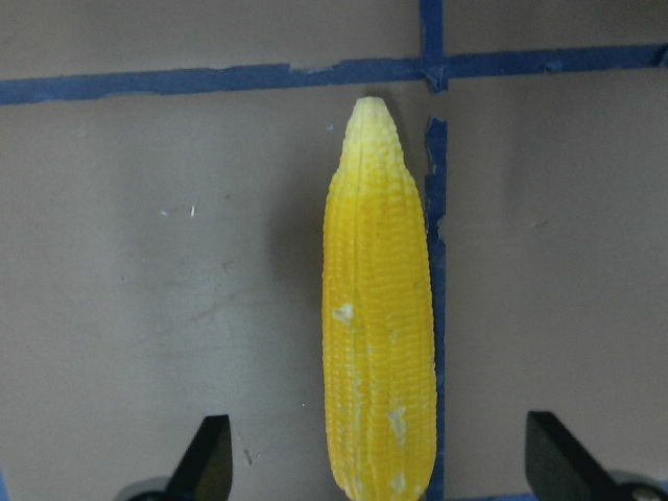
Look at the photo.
Give the straight-line distance between the corn and the tool tip. -> Close to 5.0 centimeters.
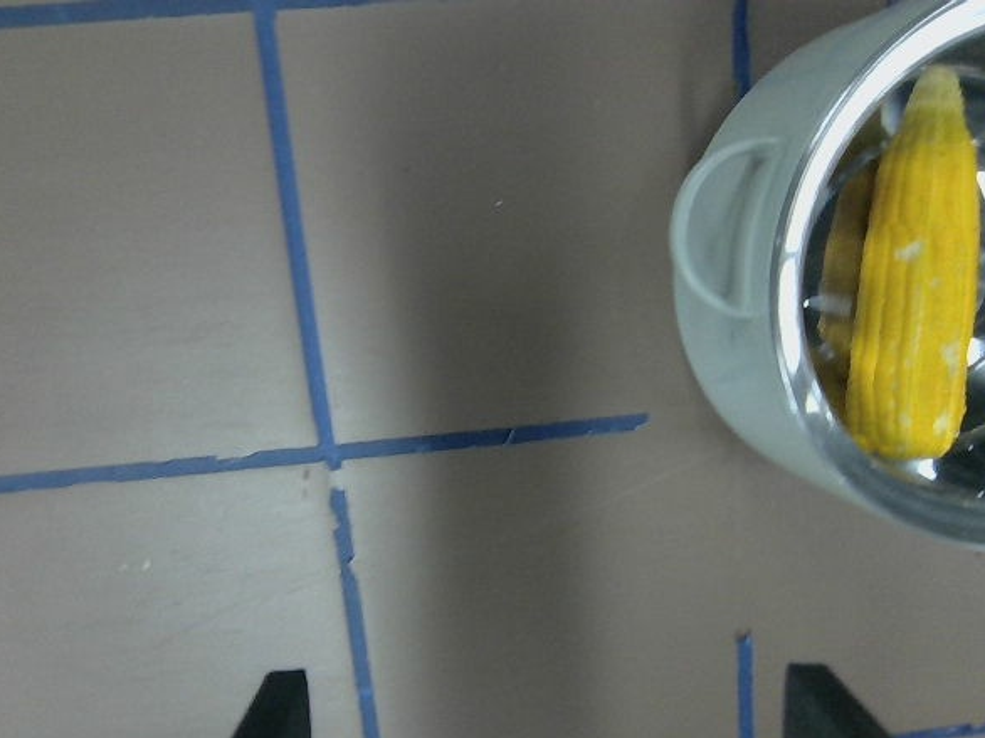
Give the straight-line distance between the corn seen at (921, 242) and the tool tip. -> Close to 29.4 centimeters.
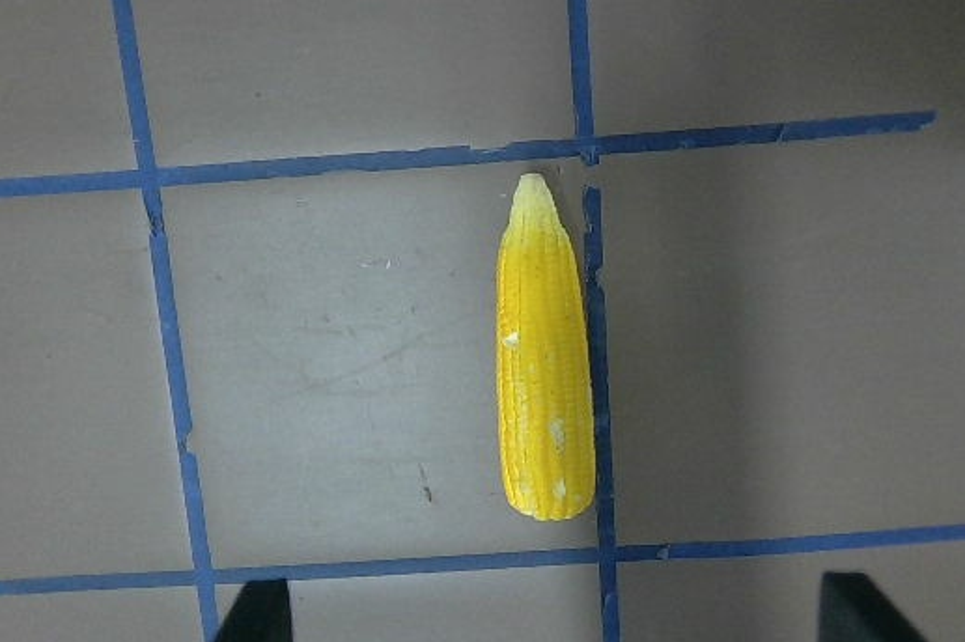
Give the straight-line distance between the corn and the tool tip. -> Close to 28.0 centimeters.
